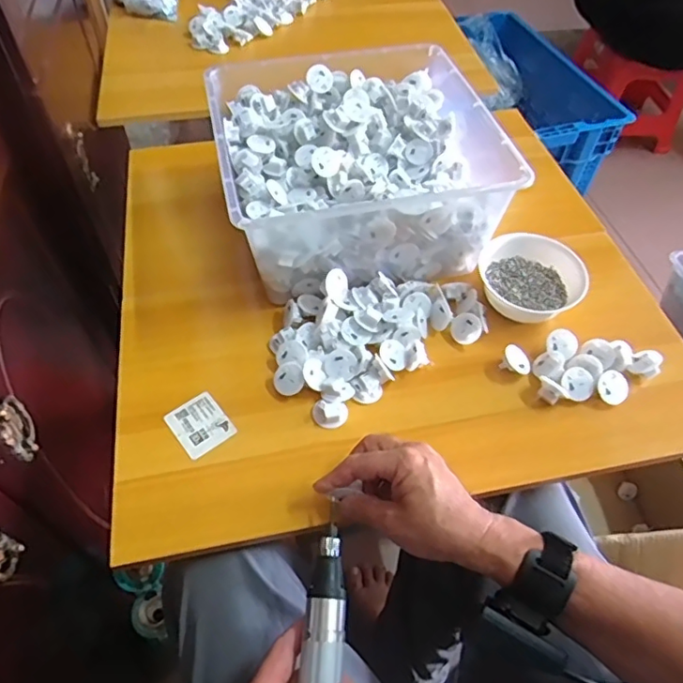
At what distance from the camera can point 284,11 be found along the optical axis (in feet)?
3.037

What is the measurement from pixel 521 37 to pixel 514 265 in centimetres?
97.6

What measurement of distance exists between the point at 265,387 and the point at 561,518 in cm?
31.7

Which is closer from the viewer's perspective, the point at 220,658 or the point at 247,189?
the point at 220,658

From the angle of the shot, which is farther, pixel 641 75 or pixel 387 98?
pixel 641 75

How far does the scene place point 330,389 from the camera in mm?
551

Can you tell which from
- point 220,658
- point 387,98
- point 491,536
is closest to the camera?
point 491,536

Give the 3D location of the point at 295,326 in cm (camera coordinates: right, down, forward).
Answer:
(-5.0, -1.7, 60.7)

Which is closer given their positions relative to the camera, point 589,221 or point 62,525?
point 62,525

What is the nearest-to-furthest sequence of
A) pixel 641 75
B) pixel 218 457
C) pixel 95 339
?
pixel 218 457 < pixel 95 339 < pixel 641 75

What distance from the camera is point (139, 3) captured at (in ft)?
2.989

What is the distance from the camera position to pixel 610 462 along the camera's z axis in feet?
1.762

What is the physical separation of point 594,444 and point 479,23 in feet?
3.991

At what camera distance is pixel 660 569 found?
765 millimetres

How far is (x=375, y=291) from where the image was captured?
1.982 ft

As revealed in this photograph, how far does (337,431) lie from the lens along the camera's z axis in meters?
0.538

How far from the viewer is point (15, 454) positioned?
509mm

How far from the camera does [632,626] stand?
0.373 metres

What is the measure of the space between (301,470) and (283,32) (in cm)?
73.7

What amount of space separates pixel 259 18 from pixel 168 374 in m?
0.639

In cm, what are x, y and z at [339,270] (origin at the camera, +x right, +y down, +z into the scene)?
(-0.2, -7.5, 59.3)

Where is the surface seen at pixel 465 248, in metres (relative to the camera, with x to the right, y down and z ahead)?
(0.139, -0.105, 0.628)

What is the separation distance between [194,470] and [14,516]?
6.20 inches
